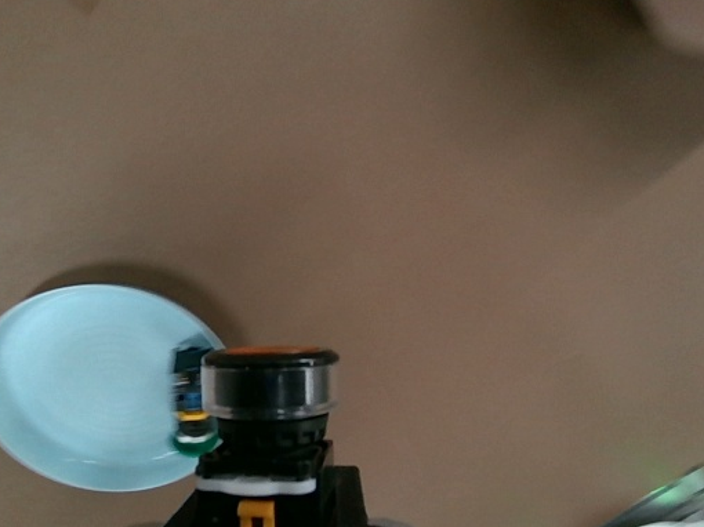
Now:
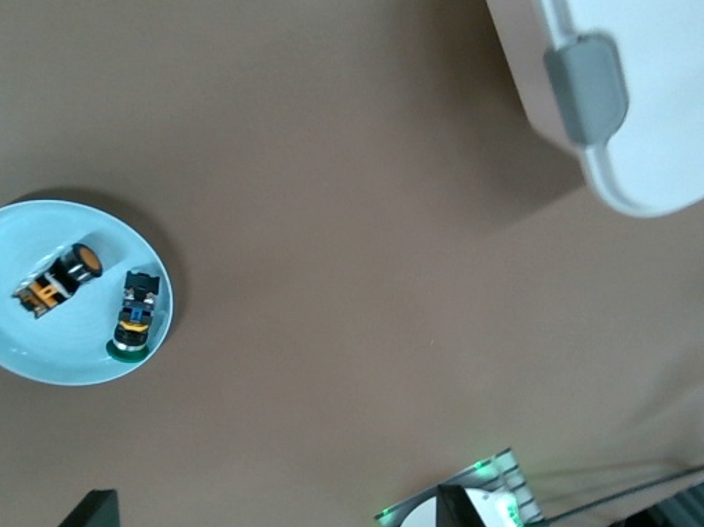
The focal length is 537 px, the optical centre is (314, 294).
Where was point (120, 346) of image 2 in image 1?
[183, 439]
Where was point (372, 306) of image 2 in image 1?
[483, 327]
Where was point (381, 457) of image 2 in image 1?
[531, 502]
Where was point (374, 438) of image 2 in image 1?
[518, 481]
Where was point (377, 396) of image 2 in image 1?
[512, 433]
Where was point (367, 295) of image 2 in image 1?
[475, 314]
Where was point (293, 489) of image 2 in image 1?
out of view
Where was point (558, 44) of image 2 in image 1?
out of view
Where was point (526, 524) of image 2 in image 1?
out of view
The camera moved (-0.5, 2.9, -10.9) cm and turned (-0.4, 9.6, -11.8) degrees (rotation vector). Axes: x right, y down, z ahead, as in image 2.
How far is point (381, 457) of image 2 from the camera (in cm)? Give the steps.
Same point in image 1: (531, 502)
Lens distortion: small
Without the rotation = (531, 502) rotated by (0.4, -9.6, 11.8) degrees = (389, 518)
Disparity in y = 518 - 457 = 61 px
Pixels from centre = 518 - 294 = 224 px
Depth = (focal length * move down - pixels from centre * move ahead) / disparity = (537 * 2.9 - 224 * (-10.9)) / 61 = (1557.3 - (-2441.6)) / 61 = 3998.9 / 61 = 65.6 cm
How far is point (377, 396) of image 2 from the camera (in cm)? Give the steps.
Same point in image 1: (512, 433)
Lens distortion: small
Without the rotation = (512, 433) rotated by (0.4, -9.6, 11.8) degrees = (385, 450)
Disparity in y = 450 - 396 = 54 px
Pixels from centre = 450 - 294 = 156 px
Depth = (focal length * move down - pixels from centre * move ahead) / disparity = (537 * 2.9 - 156 * (-10.9)) / 54 = (1557.3 - (-1700.4)) / 54 = 3257.7 / 54 = 60.3 cm
